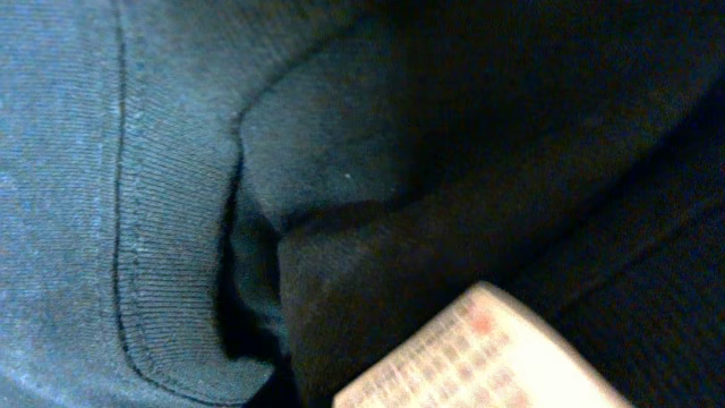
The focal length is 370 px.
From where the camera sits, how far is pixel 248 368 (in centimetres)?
10.8

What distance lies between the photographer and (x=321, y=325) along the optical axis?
67 mm

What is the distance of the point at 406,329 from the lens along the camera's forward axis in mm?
68

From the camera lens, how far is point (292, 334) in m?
0.072
